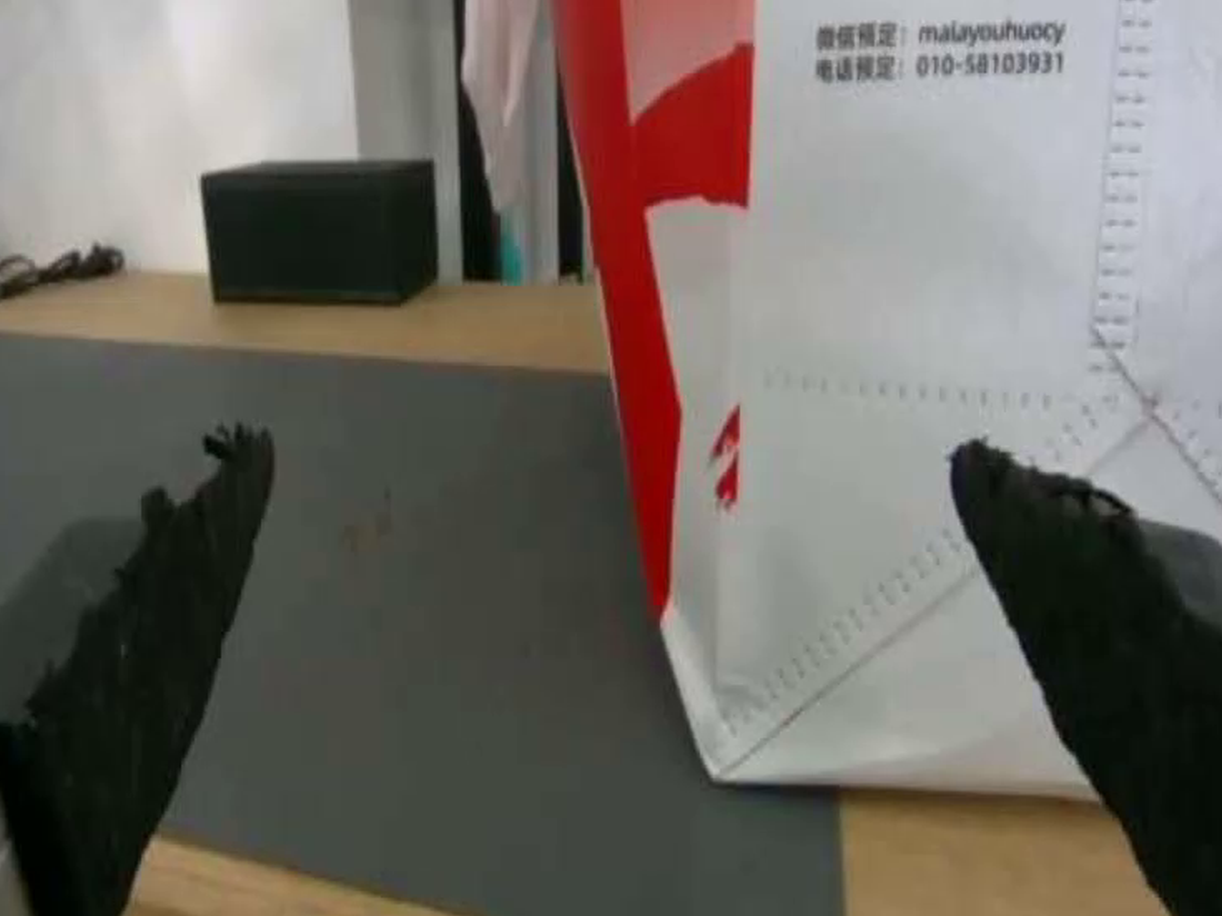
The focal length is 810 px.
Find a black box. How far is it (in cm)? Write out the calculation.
Position in the image: (300, 231)
Opposite edges: (207, 235), (435, 231)
Span in pixels = √((435 − 207)² + (235 − 231)²) = 228 px
Physical span ≈ 22.5 cm
Depth = focal length × physical span / span in pixels = 810 × 22.5 / 228 = 79.9 cm
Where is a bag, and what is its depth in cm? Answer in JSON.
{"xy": [958, 145], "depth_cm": 20.9}
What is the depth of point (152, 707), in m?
0.092
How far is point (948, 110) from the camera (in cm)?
20.8
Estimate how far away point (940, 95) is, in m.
0.208
